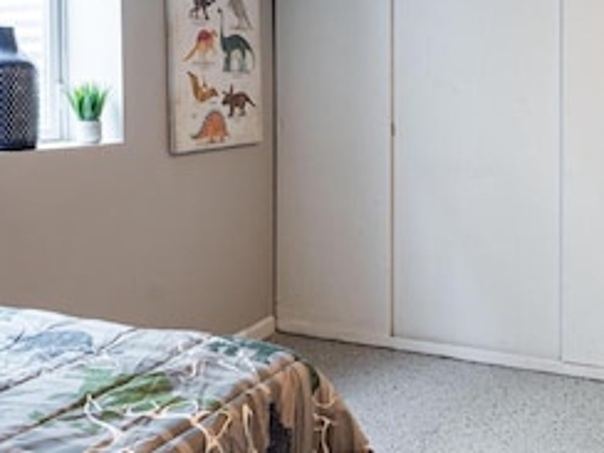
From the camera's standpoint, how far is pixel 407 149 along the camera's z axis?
136 inches

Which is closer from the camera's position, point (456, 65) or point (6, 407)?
point (6, 407)

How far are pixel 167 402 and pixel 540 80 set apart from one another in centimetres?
246

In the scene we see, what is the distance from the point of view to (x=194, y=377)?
53.2 inches

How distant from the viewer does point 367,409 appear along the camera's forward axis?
2969 mm

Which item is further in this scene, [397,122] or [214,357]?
[397,122]

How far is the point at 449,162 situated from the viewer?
337 cm

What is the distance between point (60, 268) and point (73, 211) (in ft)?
0.67

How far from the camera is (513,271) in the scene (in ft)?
10.8

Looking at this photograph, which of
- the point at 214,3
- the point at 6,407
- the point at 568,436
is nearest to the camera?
the point at 6,407

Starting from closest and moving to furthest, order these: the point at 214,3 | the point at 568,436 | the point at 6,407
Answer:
1. the point at 6,407
2. the point at 568,436
3. the point at 214,3

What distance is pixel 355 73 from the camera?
3499mm

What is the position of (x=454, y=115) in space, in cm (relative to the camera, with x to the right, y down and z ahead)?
(78, -57, 331)

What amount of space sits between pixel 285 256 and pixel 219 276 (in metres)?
0.52

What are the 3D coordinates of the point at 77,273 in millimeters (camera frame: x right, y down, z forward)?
(-806, 145, 2703)

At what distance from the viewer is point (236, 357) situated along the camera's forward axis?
1434 millimetres

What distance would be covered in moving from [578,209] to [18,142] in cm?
235

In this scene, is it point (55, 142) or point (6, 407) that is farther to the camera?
point (55, 142)

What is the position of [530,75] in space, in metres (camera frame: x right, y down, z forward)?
(1.11, -0.73, 3.07)

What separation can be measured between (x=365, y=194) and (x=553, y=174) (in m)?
1.00

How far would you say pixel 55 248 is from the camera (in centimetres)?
261

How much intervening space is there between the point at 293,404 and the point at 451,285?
2.20 m

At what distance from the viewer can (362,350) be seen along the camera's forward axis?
366 centimetres
